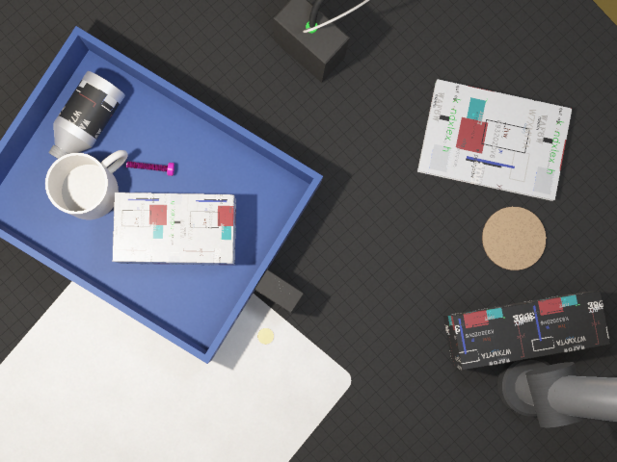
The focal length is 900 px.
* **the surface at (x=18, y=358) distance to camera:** 1.3 metres
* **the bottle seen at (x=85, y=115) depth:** 1.2 metres
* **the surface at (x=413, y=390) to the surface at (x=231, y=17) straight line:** 0.6 metres
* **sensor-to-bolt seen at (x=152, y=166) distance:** 1.3 metres
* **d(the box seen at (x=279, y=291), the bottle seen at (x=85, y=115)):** 0.4 metres
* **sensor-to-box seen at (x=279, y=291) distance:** 1.2 metres
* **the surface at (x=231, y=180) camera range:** 1.3 metres
